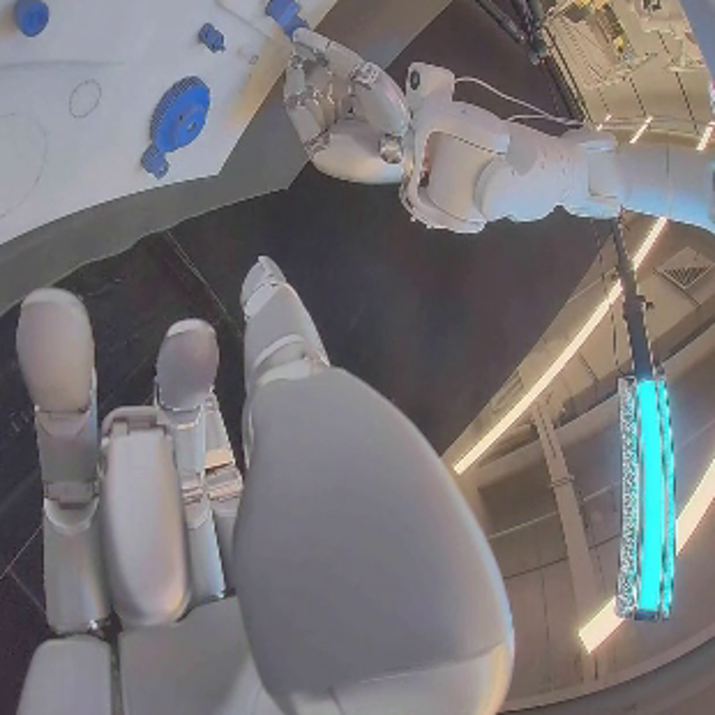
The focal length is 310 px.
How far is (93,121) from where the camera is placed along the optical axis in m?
0.14

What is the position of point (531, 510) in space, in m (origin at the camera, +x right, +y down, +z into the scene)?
(1.660, 1.050, 2.571)

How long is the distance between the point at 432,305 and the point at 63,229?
3.870 feet

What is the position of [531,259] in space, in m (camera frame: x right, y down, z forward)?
(0.777, -0.354, 1.291)

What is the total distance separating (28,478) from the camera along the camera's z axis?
0.39 meters

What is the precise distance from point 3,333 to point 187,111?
0.71m

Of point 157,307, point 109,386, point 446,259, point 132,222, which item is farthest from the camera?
point 446,259

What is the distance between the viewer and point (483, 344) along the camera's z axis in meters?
1.34

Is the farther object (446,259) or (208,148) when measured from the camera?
(446,259)

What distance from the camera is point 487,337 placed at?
1336 mm

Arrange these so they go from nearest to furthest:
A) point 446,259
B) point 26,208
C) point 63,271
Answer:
point 26,208 < point 63,271 < point 446,259

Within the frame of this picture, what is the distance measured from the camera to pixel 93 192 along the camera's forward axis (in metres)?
0.19

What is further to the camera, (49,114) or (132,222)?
(132,222)

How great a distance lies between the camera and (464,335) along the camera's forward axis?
1305 mm

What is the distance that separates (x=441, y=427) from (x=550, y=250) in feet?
2.69

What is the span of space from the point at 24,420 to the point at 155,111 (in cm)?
65.9

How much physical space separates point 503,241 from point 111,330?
4.595 ft

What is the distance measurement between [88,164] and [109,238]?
0.12 m

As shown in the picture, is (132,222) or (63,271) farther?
(132,222)

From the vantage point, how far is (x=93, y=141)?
0.498 feet

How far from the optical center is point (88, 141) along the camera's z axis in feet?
0.48

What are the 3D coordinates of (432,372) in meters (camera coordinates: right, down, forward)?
(0.314, 0.046, 1.306)

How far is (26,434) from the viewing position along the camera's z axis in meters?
0.41
